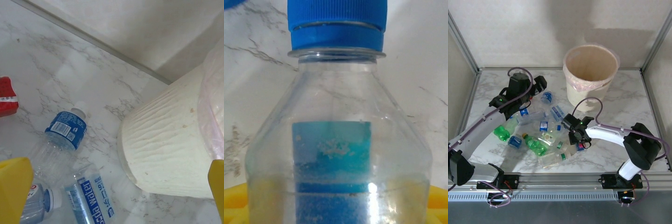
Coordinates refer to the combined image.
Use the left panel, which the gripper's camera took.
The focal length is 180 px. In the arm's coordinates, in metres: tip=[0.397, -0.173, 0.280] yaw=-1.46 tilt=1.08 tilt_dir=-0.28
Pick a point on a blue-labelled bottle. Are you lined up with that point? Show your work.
Blue-labelled bottle: pixel (65, 130)
Spot straight below the gripper: (25, 185)
Offset right in the picture ≈ 0.032 m
Offset up in the picture ≈ 0.084 m
Picture right, in the arm's axes = (cos(yaw), sin(yaw)) = (cos(-1.46), sin(-1.46)) = (0.111, -0.994)
Picture up, in the arm's axes = (-sin(yaw), cos(yaw)) = (0.994, 0.111)
Move = offset right × picture right + offset up × picture up = 0.032 × (0.111, -0.994) + 0.084 × (0.994, 0.111) = (0.087, -0.022) m
New position = tip + move = (0.397, -0.173) + (0.087, -0.022) = (0.484, -0.195) m
Distance to move = √(0.087² + (-0.022)²) = 0.090 m
Lined up (within 0.02 m)? 0.090 ≥ 0.02, so no
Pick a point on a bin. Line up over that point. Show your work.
Bin: pixel (170, 140)
Spot straight below the gripper: (25, 185)
Offset right in the picture ≈ 0.163 m
Offset up in the picture ≈ 0.067 m
Picture right, in the arm's axes = (cos(yaw), sin(yaw)) = (cos(-1.46), sin(-1.46)) = (0.111, -0.994)
Picture up, in the arm's axes = (-sin(yaw), cos(yaw)) = (0.994, 0.111)
Move = offset right × picture right + offset up × picture up = 0.163 × (0.111, -0.994) + 0.067 × (0.994, 0.111) = (0.085, -0.155) m
New position = tip + move = (0.397, -0.173) + (0.085, -0.155) = (0.482, -0.328) m
Distance to move = √(0.085² + (-0.155)²) = 0.177 m
Already lined up (within 0.02 m)? 0.177 ≥ 0.02, so no
